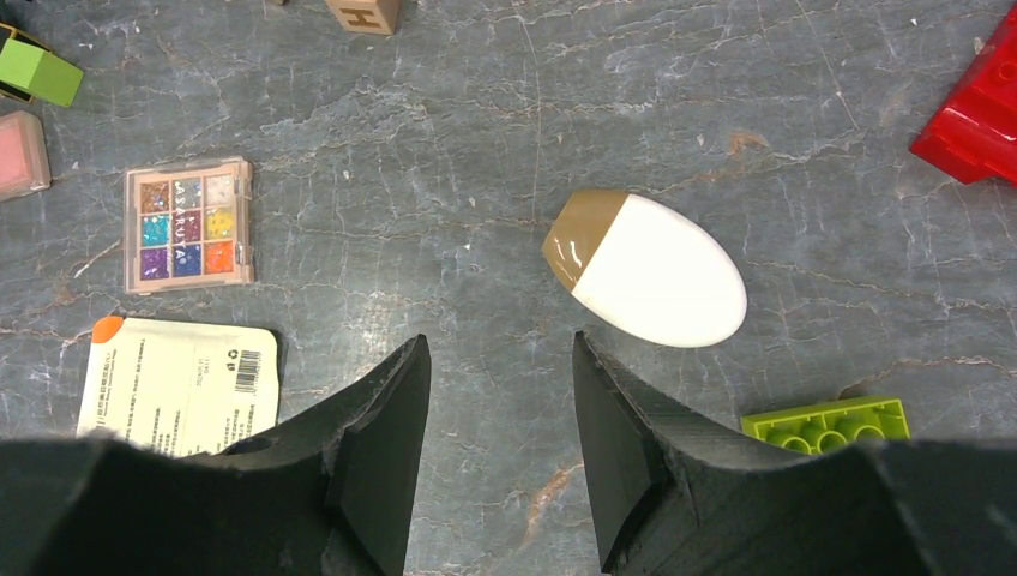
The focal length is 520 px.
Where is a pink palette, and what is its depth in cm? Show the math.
Pixel: (23, 147)
Opposite edges: (25, 113), (25, 195)
Size in the image = 195 - 113 = 82 px
Physical size ≈ 4.8 cm
Depth = focal length * physical size / size in the image = 520 * 4.8 / 82 = 30.4 cm
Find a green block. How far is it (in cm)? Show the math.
Pixel: (36, 72)
Opposite edges: (29, 92), (47, 52)
Size in the image = sqrt((47 - 29)^2 + (92 - 52)^2) = 44 px
Physical size ≈ 2.5 cm
Depth = focal length * physical size / size in the image = 520 * 2.5 / 44 = 29.5 cm
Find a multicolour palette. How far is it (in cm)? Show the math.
Pixel: (185, 207)
Opposite edges: (187, 165), (189, 287)
Size in the image = sqrt((189 - 187)^2 + (287 - 165)^2) = 122 px
Physical size ≈ 7.0 cm
Depth = focal length * physical size / size in the image = 520 * 7.0 / 122 = 29.8 cm
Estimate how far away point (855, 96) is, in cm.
26.2
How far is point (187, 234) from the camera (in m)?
0.287
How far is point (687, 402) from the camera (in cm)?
25.6
